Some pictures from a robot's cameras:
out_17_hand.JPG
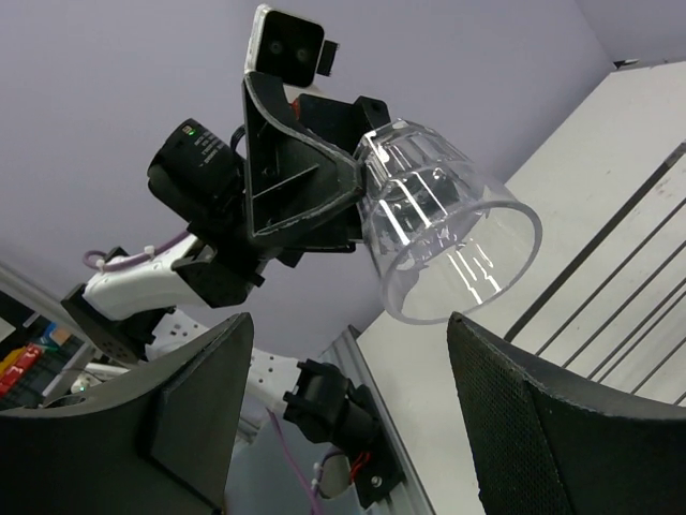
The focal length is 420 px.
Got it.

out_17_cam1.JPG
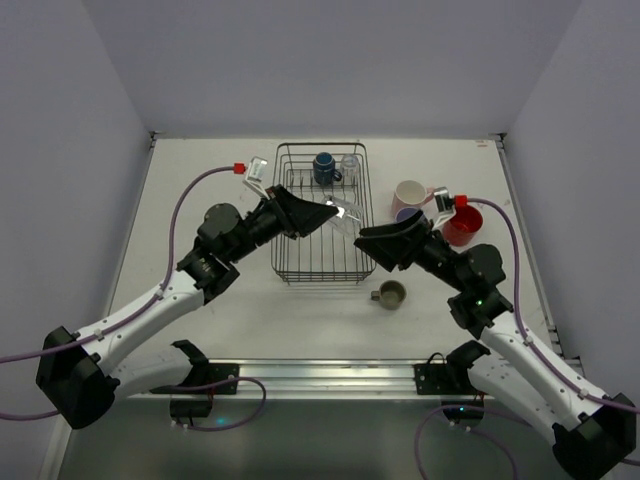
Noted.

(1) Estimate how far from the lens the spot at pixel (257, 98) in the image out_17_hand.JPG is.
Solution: 8.8 in
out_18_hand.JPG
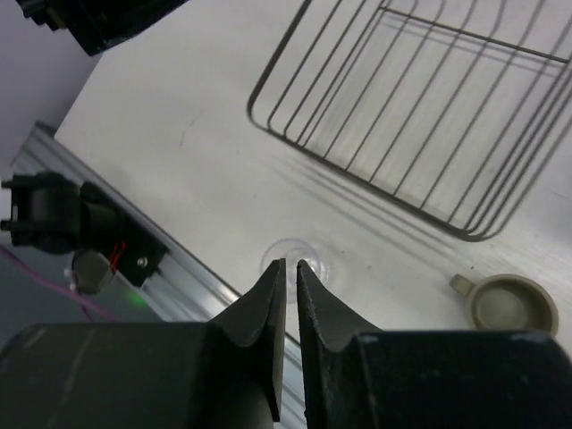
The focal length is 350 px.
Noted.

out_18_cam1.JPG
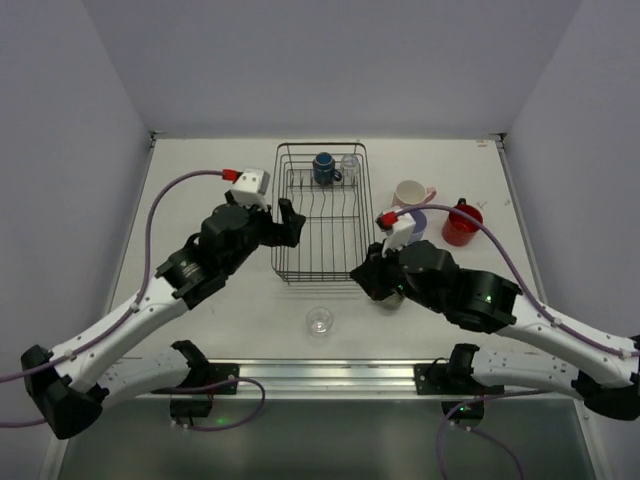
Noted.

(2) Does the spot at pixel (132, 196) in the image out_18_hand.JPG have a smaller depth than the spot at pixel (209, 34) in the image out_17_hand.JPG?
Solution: yes
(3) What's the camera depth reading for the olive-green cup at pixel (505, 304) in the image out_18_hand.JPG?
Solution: 12.9 in
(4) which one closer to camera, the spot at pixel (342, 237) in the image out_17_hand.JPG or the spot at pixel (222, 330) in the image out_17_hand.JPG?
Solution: the spot at pixel (222, 330) in the image out_17_hand.JPG
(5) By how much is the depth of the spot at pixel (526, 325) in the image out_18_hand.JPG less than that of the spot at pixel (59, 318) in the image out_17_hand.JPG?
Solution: 16.6 in
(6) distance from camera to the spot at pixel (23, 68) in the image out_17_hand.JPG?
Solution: 24.6 in
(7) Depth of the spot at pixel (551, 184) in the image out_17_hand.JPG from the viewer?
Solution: 27.1 in
